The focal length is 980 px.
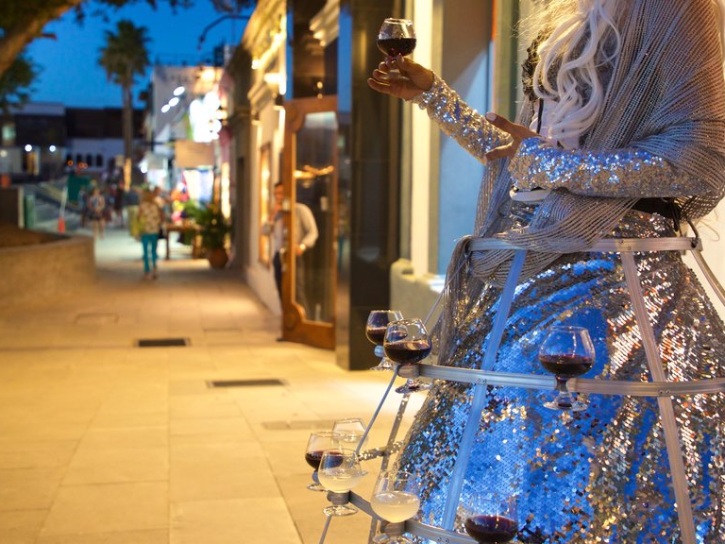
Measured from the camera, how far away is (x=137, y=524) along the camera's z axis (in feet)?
15.2

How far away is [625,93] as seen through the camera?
209cm

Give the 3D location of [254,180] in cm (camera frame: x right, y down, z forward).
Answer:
(-199, -168, 1795)

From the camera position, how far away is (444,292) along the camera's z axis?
233cm

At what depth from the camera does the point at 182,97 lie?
33.4m

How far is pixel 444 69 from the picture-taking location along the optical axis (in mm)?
7691

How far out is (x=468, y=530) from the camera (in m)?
1.85

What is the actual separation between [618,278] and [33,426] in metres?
5.59

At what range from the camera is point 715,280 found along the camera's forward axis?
2.22 m

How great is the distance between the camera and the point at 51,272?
602 inches

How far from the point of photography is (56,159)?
249 ft

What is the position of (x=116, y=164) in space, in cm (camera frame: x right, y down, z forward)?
(-1564, -681, 6196)

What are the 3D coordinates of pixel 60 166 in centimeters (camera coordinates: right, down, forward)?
(-2333, -814, 7532)

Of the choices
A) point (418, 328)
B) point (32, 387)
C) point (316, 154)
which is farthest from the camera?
point (316, 154)

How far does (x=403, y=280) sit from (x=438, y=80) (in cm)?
630

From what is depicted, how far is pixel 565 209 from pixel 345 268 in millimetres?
7551

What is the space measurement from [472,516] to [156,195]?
69.1ft

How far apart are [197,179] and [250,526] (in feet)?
96.1

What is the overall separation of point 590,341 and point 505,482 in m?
0.33

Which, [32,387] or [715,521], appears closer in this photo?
[715,521]

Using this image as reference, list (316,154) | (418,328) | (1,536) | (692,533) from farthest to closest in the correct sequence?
(316,154)
(1,536)
(418,328)
(692,533)

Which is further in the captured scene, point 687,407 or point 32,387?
point 32,387

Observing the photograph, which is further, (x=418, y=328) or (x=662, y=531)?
(x=418, y=328)
